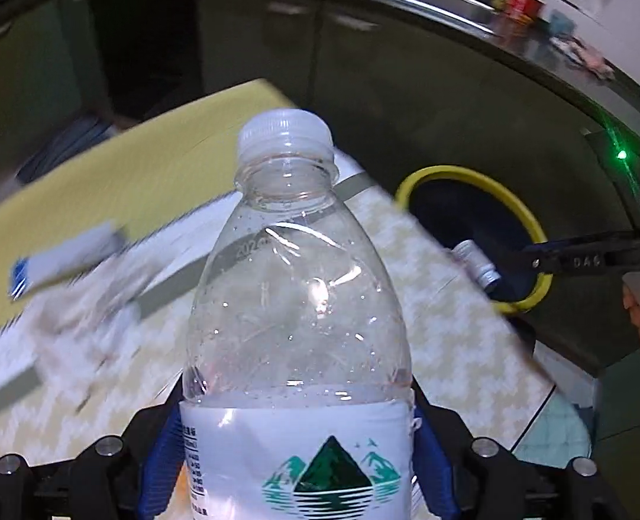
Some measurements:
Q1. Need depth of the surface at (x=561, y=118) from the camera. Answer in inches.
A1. In this image, the depth of the surface at (x=561, y=118) is roughly 24.3 in.

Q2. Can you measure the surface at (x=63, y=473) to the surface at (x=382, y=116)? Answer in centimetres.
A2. The surface at (x=63, y=473) and the surface at (x=382, y=116) sit about 94.1 cm from each other.

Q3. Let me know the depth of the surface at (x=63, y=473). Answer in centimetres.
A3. The surface at (x=63, y=473) has a depth from the camera of 6.1 cm.

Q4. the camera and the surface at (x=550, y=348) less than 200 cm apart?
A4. yes

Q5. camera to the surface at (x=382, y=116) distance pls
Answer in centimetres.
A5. The surface at (x=382, y=116) lies at roughly 87.2 cm from the camera.

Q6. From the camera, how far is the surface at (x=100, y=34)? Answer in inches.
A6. The estimated depth of the surface at (x=100, y=34) from the camera is 41.5 in.

